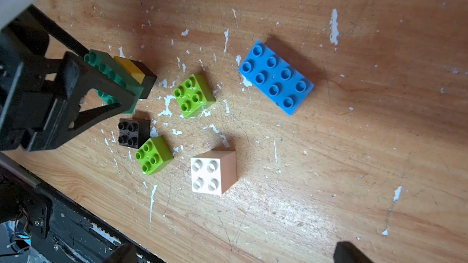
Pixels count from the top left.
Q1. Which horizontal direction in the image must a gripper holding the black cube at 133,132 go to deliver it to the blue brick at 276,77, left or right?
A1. right

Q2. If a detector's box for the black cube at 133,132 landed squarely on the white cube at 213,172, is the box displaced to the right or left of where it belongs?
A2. right

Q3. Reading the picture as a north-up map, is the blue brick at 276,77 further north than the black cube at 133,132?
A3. yes

